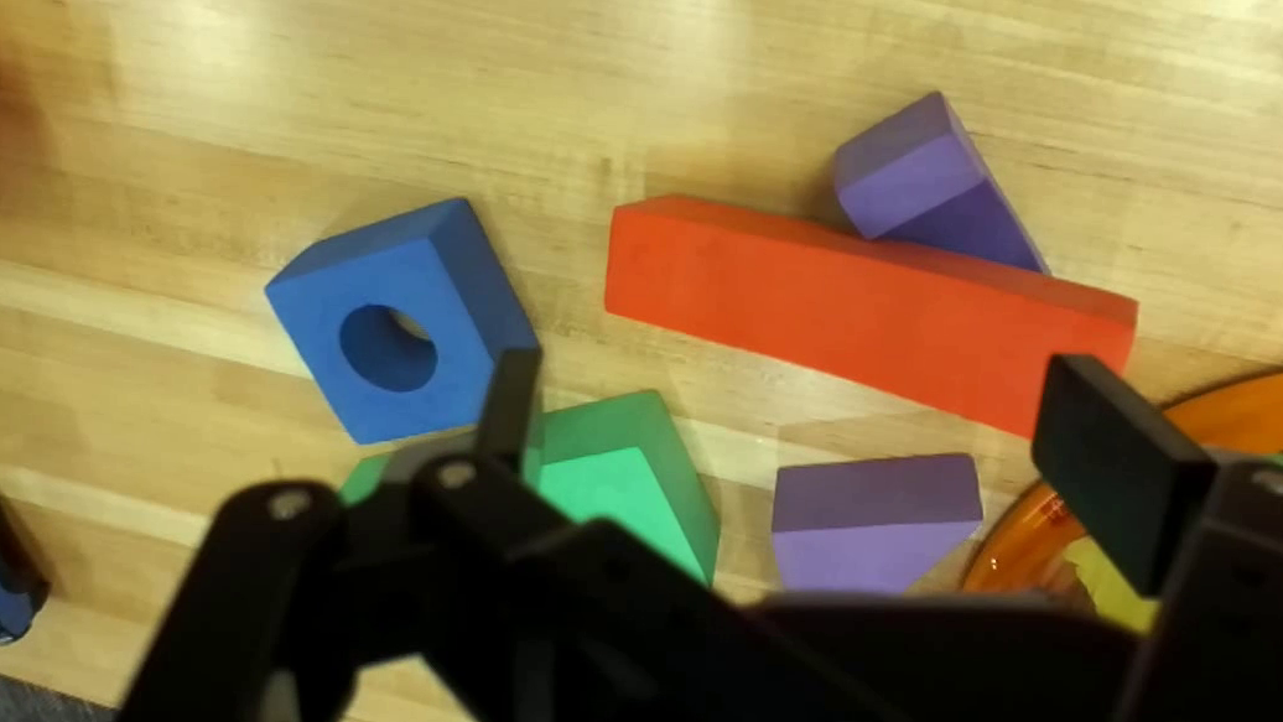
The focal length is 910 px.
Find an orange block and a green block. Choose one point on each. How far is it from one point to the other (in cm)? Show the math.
Orange block: pixel (938, 326), depth ≈ 25.1 cm
Green block: pixel (618, 474), depth ≈ 33.7 cm
Difference in the image plane ≈ 10.7 cm
Depth difference = 33.7 − 25.1 = 8.6 cm
Total distance = √(difference in the image plane² + depth difference²) = √(10.7² + 8.6²) = 13.7 cm
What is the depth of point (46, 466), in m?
0.466
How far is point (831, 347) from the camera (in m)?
0.268
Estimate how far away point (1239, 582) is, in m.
0.089
